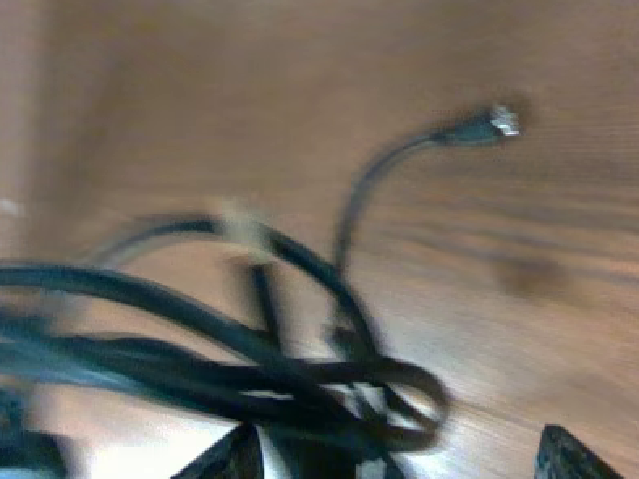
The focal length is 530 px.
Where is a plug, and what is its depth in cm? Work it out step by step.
Location: (490, 127)
Opposite edges: (441, 143), (516, 116)
Size in the image = √((516 − 441)² + (143 − 116)²) = 80 px
Physical size ≈ 4.1 cm
Distance from the camera = focal length × physical size ÷ size in the image = 530 × 4.1 ÷ 80 = 27.2 cm
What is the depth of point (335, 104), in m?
0.328
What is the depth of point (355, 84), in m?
0.318
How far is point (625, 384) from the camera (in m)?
0.205
